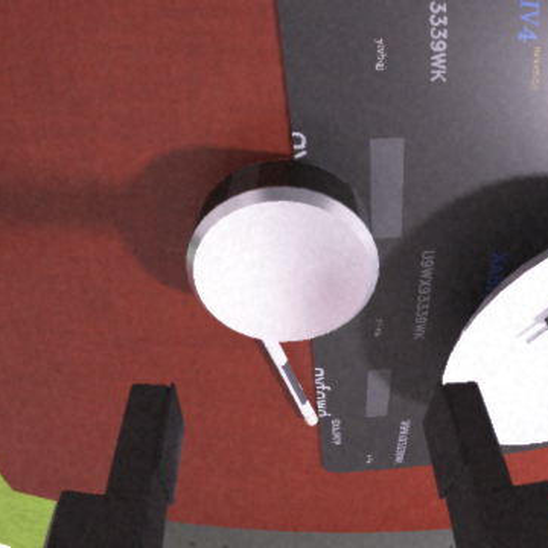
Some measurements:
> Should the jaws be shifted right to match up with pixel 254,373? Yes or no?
no
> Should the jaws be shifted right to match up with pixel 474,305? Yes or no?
yes
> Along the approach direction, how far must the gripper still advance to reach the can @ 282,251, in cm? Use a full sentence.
The along-axis distance from the fingertips to the can @ 282,251 works out to 7.3 cm.
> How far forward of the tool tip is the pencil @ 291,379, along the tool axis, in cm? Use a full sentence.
The axial distance from the jaws to the pencil @ 291,379 is 10.3 cm.
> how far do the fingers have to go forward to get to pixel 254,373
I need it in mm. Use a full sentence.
The gripper's remaining advance to be level with pixel 254,373 is 111 mm.
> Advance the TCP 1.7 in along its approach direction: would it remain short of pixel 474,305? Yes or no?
yes
